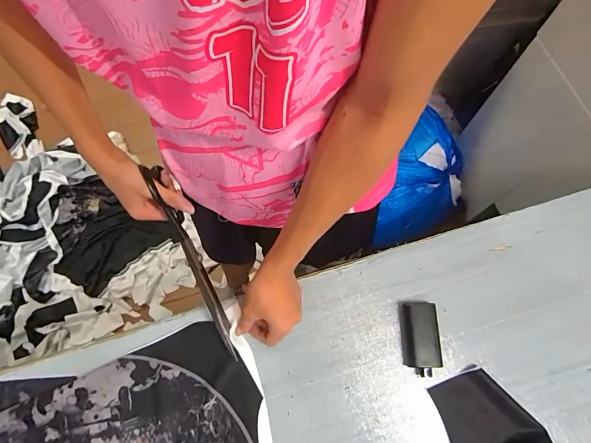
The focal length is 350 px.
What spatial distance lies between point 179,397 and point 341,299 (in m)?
0.262

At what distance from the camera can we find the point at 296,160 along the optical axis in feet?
1.245

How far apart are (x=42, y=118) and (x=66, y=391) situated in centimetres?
137.2

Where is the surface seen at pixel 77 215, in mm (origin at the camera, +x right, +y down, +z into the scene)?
(-774, -23, 1253)

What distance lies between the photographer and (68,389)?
18.62 inches

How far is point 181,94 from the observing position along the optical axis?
0.279 m

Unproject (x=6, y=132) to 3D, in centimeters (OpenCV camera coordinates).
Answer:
(-117.2, -36.3, 143.3)

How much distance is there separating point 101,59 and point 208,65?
150 mm

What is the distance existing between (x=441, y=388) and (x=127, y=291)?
1.057m

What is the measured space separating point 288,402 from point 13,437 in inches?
14.40

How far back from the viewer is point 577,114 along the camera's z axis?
0.772 m

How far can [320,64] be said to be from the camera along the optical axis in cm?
23.4

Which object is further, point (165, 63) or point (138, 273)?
point (138, 273)

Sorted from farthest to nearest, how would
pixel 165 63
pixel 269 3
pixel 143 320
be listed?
pixel 143 320 > pixel 165 63 > pixel 269 3

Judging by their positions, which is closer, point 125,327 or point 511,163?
point 511,163

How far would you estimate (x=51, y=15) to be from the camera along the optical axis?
0.267m

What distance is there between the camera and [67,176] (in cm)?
128.4

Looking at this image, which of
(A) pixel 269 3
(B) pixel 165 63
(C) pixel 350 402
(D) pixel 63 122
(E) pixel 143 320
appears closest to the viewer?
(A) pixel 269 3

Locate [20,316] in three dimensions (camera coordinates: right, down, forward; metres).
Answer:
(-0.912, 0.314, 1.168)

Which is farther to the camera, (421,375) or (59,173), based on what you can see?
(59,173)

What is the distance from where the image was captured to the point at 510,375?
0.484 metres

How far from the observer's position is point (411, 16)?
0.189 meters

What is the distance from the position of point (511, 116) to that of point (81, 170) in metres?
1.438
